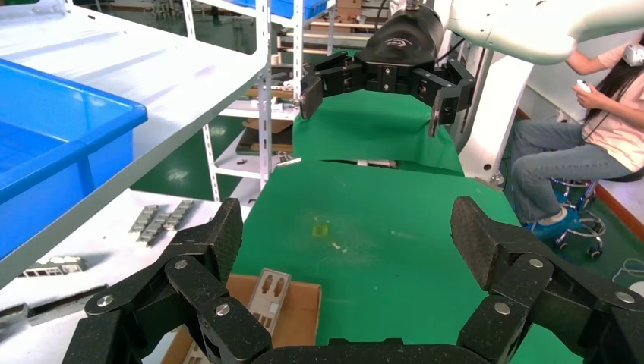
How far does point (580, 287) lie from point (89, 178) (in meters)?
0.350

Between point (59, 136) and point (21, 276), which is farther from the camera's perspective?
point (21, 276)

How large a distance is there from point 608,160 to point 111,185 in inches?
79.42

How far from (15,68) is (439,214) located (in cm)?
75.9

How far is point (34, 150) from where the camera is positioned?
38.3 cm

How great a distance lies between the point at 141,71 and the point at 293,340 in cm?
54.0

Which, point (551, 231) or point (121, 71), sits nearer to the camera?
point (121, 71)

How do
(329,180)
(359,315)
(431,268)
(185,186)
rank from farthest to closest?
(185,186)
(329,180)
(431,268)
(359,315)

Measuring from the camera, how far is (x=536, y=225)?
1905mm

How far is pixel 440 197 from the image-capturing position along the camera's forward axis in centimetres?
82.9

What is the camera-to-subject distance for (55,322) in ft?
2.049

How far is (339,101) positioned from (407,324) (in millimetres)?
1084

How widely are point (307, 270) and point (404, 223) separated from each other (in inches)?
10.01

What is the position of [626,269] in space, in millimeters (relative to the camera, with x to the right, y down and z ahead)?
(1659, 458, 1793)

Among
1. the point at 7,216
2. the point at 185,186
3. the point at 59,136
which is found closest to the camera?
the point at 7,216

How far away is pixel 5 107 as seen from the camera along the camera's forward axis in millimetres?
410

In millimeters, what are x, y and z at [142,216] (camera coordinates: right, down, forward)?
(-477, 81, 869)

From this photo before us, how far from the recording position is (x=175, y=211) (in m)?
0.893

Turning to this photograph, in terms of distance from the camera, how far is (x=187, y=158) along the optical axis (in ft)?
7.896

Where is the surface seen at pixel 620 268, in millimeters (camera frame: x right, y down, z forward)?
(1620, 452, 1785)

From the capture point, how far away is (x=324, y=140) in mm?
1441

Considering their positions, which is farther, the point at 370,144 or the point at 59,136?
the point at 370,144

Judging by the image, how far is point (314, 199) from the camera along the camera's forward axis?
2.599 feet
